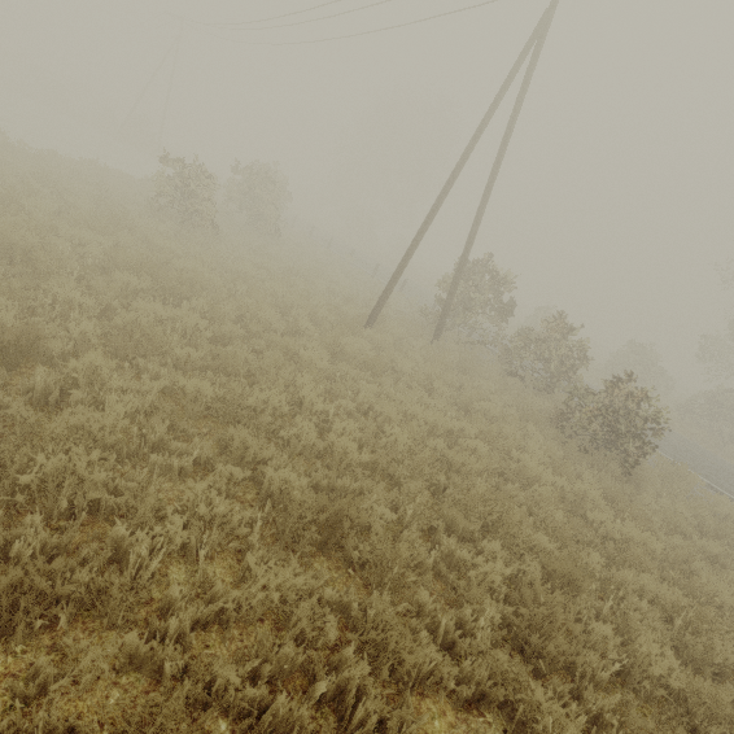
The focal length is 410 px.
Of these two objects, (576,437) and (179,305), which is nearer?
(179,305)

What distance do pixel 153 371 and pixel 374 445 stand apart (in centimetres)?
354

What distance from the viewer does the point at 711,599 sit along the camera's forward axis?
7.11m

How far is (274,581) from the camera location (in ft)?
11.3

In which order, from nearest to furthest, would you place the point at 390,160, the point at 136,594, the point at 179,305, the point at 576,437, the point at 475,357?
the point at 136,594 < the point at 179,305 < the point at 576,437 < the point at 475,357 < the point at 390,160

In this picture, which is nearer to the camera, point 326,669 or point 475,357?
point 326,669

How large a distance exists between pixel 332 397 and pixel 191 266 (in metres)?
5.34

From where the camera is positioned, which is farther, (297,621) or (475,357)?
(475,357)

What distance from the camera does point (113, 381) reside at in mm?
5029

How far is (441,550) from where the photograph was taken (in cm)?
518

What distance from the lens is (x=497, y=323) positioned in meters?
16.9

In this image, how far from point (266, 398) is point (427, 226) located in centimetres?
898

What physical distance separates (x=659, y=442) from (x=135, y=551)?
59.4 ft

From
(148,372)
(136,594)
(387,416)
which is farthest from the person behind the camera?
(387,416)

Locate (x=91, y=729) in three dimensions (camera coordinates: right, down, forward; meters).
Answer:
(-1.57, 2.06, 2.44)

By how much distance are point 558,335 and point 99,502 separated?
45.3 feet

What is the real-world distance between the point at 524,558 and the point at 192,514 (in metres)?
4.39

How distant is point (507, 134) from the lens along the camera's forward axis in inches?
502

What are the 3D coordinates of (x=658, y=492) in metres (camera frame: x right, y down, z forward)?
(7.68, 3.27, 11.19)

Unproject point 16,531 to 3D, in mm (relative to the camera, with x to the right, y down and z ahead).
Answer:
(-2673, 1241, 3190)

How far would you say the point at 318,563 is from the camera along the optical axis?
4586 millimetres

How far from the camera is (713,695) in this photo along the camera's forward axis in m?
4.63

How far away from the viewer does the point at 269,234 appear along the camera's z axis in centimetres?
2076
